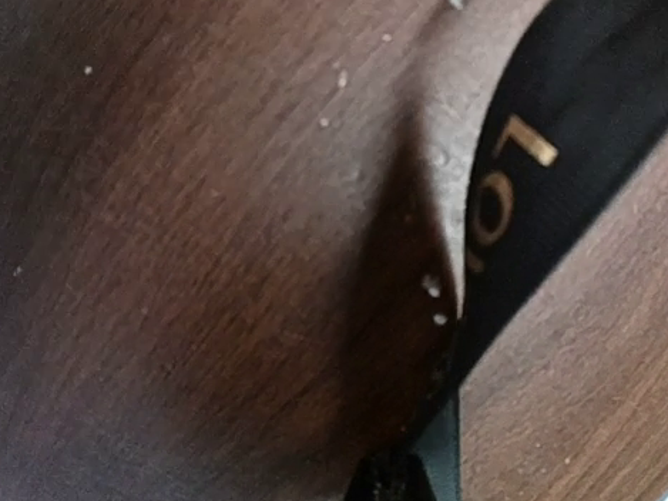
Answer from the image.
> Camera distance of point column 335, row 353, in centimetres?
~8.5 centimetres
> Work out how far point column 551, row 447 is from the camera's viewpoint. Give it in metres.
~0.100 metres
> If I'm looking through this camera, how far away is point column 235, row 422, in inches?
~3.4 inches
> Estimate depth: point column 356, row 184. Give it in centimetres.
~7.5 centimetres
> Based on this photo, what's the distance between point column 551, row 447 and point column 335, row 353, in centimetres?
~6.1 centimetres
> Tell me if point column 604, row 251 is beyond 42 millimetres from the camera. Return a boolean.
true
